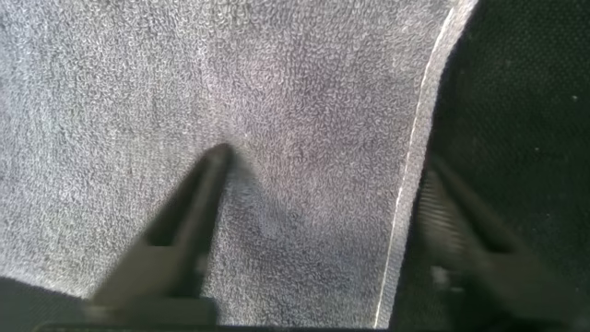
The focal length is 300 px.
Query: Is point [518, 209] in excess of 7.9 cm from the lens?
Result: Yes
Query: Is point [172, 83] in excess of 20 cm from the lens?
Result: No
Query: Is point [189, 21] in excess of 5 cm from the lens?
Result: Yes
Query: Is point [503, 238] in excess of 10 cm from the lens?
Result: No
